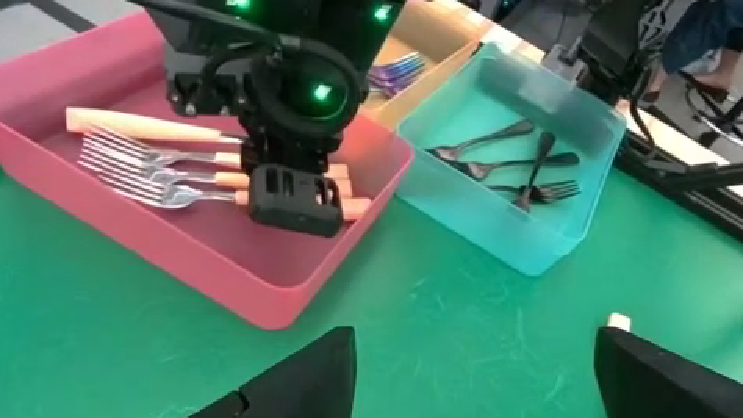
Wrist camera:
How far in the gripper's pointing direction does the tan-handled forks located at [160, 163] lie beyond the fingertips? 30.4 centimeters
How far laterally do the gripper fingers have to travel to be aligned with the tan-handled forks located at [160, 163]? left: 22.5 centimeters
